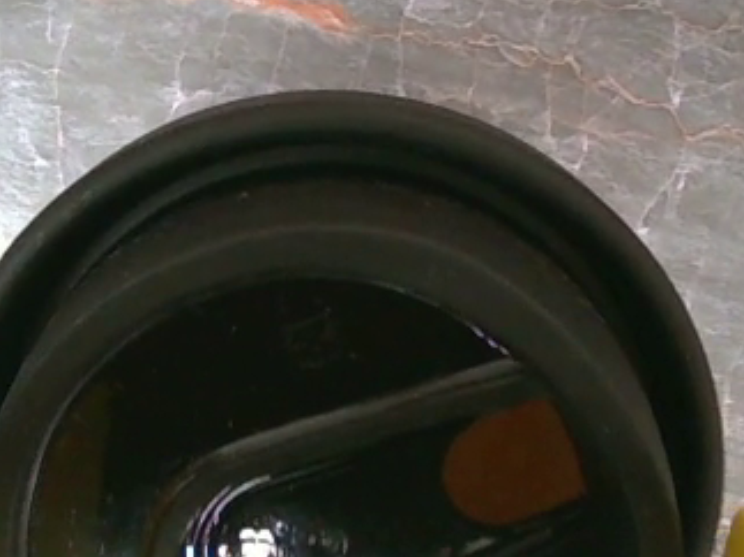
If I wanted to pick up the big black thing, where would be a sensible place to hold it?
Hold it gently by its outer rim, keeping it level in case there is something inside.
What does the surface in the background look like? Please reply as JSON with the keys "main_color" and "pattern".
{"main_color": "grey", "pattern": "marble-like, with white and orange veins"}
how far should the hand go to the side and up or down to be in front of the spot @ x=332, y=449
Answer in cm. Positive means right and up.
[-0.2, 1.1]
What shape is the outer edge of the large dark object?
Its visible outer edge is a smooth, rounded curve, like part of a circle.
